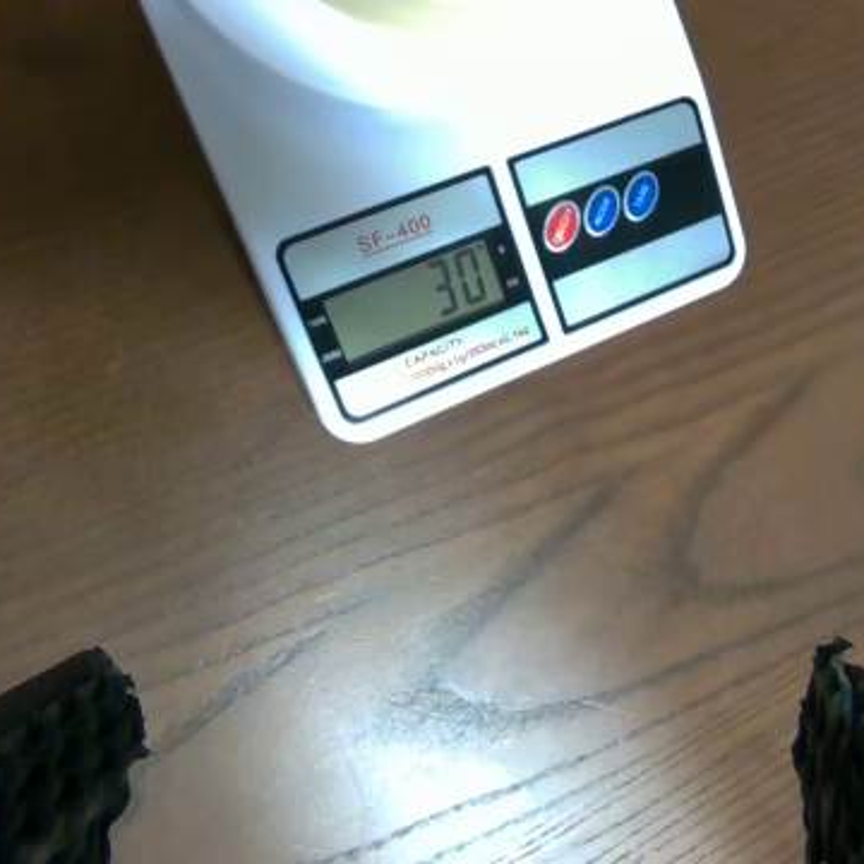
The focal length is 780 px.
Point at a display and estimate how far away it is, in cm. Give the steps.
Location: (445, 289)
Edge pixels: (335, 330), (495, 269)
Size in pixels = √((495 − 335)² + (330 − 269)²) = 171 px
Real size ≈ 5.1 cm
Depth = focal length × real size / size in pixels = 780 × 5.1 / 171 = 23.3 cm
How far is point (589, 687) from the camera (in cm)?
26.6
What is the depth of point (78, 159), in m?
0.219
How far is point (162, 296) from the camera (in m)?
0.226
